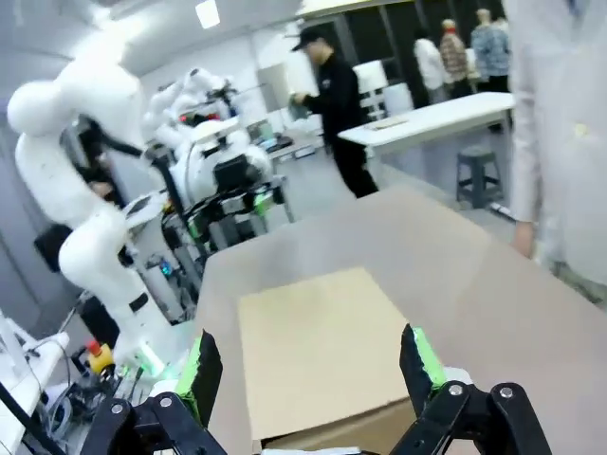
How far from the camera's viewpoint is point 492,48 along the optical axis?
10.836ft

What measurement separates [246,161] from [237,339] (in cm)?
30.0

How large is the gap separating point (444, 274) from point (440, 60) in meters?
5.604

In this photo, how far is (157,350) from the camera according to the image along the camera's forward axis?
73.7 cm

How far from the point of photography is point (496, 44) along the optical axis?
321.6cm

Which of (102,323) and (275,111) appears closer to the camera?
(102,323)

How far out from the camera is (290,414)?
26.9cm

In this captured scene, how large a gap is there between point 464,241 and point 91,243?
2.347 feet

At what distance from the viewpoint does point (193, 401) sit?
0.117m

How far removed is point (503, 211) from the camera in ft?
7.641

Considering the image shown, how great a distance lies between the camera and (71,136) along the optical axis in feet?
13.790

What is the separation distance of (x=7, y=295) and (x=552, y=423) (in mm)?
3819

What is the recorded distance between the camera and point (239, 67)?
515.6cm

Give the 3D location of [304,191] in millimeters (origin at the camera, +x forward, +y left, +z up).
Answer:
(3934, -17, 503)

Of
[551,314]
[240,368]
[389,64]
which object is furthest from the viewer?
[389,64]

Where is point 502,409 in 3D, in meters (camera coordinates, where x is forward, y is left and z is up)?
(0.092, -0.067, -0.058)

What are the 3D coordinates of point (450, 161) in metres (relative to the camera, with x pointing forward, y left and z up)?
(3.705, -1.701, 0.863)

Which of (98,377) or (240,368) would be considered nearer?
(240,368)

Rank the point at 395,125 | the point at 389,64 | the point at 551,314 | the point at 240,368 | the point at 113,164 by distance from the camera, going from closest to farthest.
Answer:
the point at 551,314 < the point at 240,368 < the point at 395,125 < the point at 113,164 < the point at 389,64

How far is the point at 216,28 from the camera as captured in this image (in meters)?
4.248

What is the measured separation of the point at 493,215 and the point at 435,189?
0.861 metres

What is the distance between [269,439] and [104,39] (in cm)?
393.6

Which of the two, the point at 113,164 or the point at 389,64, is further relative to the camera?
the point at 389,64
